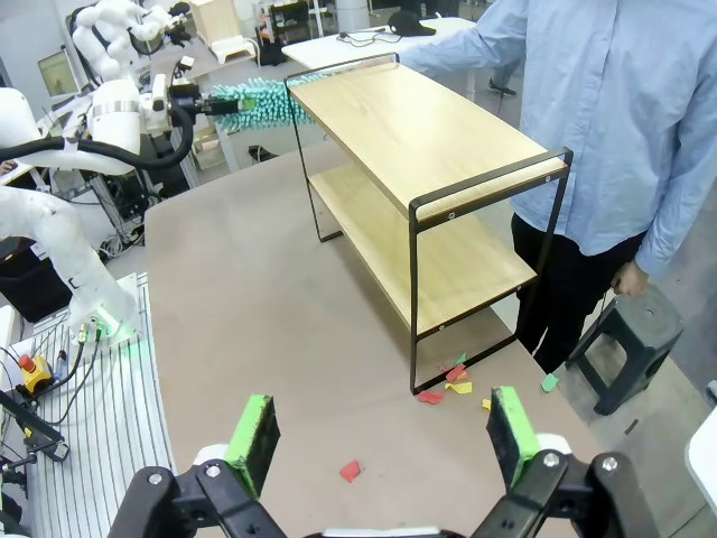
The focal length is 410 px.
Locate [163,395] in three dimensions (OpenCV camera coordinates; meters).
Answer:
(-0.339, 0.209, 0.681)

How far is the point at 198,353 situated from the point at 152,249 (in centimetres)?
42.0

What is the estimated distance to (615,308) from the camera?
1053 millimetres

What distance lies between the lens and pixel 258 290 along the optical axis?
32.09 inches

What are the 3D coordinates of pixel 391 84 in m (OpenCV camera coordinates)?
(0.066, -0.294, 0.565)

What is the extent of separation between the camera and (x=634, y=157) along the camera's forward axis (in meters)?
0.489

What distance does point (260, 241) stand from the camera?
0.920m

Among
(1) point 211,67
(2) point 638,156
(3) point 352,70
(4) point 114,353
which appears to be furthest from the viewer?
(1) point 211,67

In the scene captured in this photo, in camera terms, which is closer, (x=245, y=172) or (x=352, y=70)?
(x=352, y=70)

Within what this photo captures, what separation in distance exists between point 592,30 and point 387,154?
378 mm

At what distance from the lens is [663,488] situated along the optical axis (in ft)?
3.087

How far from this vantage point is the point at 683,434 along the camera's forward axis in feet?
3.373

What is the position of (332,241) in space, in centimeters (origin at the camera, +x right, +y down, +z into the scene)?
(-3.3, -8.3, 86.2)

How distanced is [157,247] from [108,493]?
0.630m

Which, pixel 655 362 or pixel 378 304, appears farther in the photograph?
pixel 655 362

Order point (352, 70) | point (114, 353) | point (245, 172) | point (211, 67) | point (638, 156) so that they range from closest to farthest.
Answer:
point (638, 156)
point (352, 70)
point (114, 353)
point (245, 172)
point (211, 67)

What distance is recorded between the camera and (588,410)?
1216 mm

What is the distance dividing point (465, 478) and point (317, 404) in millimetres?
252

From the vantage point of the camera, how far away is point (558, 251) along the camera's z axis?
744mm

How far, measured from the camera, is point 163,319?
0.816 metres

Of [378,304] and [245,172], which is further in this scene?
[245,172]

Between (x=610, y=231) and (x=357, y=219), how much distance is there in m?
0.443

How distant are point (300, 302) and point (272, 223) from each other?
269 mm
